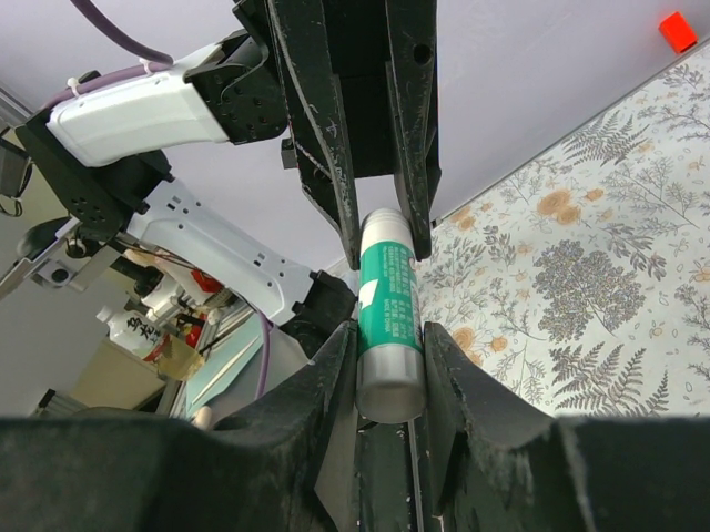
Operator: How wide is the glue stick, for grasping purposes? (Unit: cm)
Robot: ~1.7 cm
Operator: i need the depth for the glue stick
(Unit: cm)
Robot: ~12.1 cm
